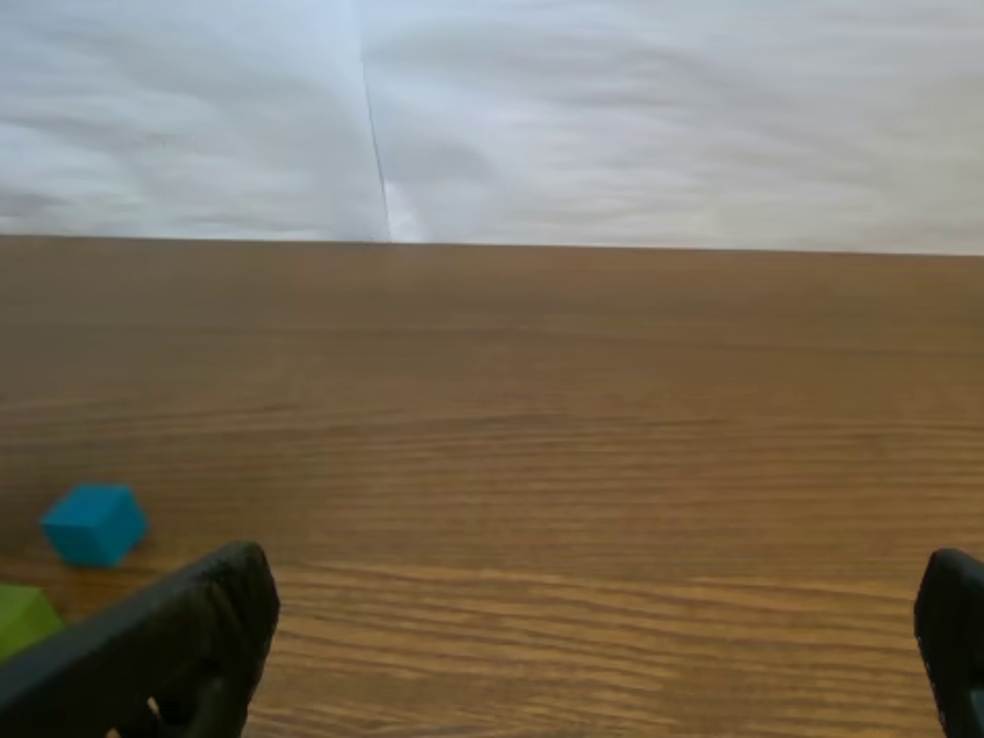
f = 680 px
Compute the distance from the fingertips to the green cube @ (x=5, y=617). (Unit: centimetres)
The distance from the fingertips to the green cube @ (x=5, y=617) is 28.6 cm.

How far should you strafe to line up with the small blue cube @ (x=95, y=524), in centimetres?
Laterally, the small blue cube @ (x=95, y=524) lies away from the gripper tips by 23.0 cm left.

Forward gap along the approach axis between gripper tips and the small blue cube @ (x=95, y=524), in centimetres?
The small blue cube @ (x=95, y=524) lies ahead of the gripper tips, along the gripper axis, by 16.0 cm.

